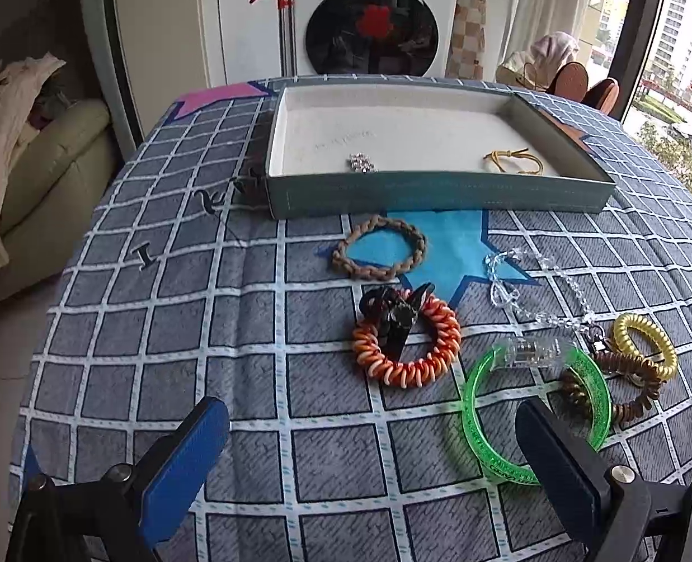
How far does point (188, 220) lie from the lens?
23.9cm

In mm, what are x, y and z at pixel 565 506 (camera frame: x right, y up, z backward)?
(55, -57, -60)

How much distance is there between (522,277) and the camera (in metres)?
0.201

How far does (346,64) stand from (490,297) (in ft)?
4.085

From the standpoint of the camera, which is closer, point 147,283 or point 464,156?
point 147,283

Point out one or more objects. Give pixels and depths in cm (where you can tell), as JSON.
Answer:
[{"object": "yellow cord bracelet", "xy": [514, 163]}, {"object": "green bangle", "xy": [472, 422]}, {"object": "teal tray", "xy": [434, 193], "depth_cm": 22.7}, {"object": "brown braided bracelet", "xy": [379, 254]}, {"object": "silver star clip", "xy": [362, 163], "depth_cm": 26.6}, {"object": "black clip", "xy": [401, 317], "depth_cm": 15.9}]

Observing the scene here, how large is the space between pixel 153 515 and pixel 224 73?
55.60 inches

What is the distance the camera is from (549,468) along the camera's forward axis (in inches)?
2.88

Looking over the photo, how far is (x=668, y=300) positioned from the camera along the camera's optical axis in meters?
0.187

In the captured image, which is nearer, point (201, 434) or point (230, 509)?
point (201, 434)

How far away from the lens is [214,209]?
0.241 meters

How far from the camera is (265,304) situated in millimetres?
184

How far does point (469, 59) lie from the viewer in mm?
1166

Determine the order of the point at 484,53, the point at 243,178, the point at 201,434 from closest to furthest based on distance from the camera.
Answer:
the point at 201,434, the point at 243,178, the point at 484,53

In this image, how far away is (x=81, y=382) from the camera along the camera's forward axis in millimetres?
155

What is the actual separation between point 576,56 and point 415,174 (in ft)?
3.518

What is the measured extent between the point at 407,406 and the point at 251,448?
7.4 centimetres

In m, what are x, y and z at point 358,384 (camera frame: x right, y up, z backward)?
(0.005, -0.049, -0.157)
